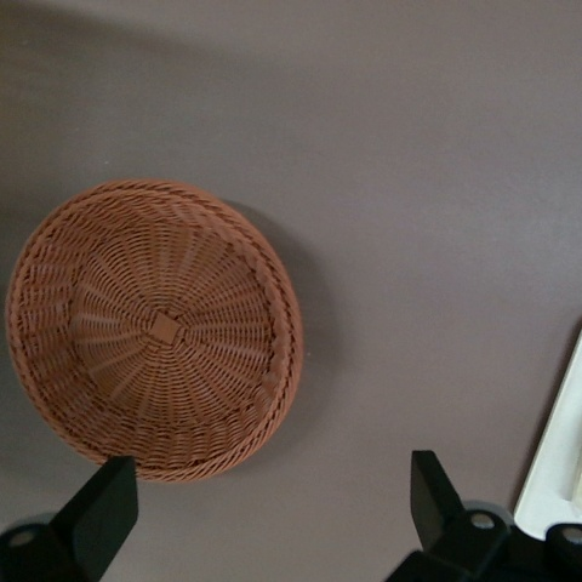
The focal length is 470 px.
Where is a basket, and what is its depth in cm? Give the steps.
Location: (154, 324)
Edge pixels: (154, 181), (154, 479)
Span in the image = 479 - 181 = 298 px
Actual span: about 28.8 cm
Distance = focal length * actual span / span in the image = 470 * 28.8 / 298 = 45.4 cm
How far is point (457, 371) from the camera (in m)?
0.478
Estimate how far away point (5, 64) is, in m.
0.470
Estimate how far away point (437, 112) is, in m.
0.440
